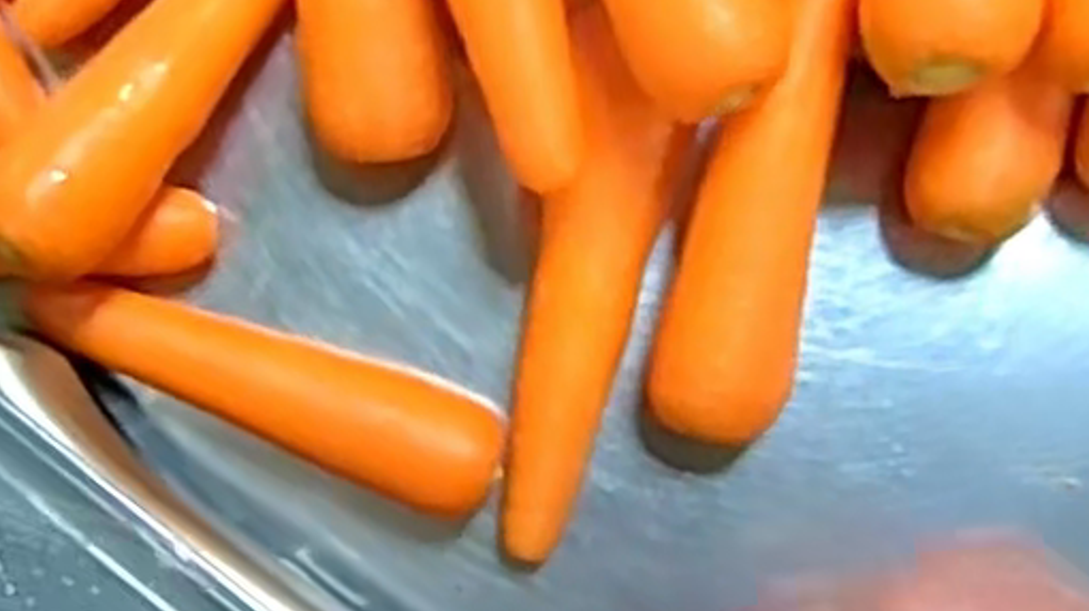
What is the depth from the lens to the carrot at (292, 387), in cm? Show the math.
Edge pixels: (36, 287), (498, 480)
Real size across the view: about 16.9 cm
Size in pixels = sqrt((498 - 36)^2 + (480 - 287)^2) = 501 px
Focal length: about 1460 px
Distance from the camera = focal length * real size / size in pixels = 1460 * 16.9 / 501 = 49.2 cm
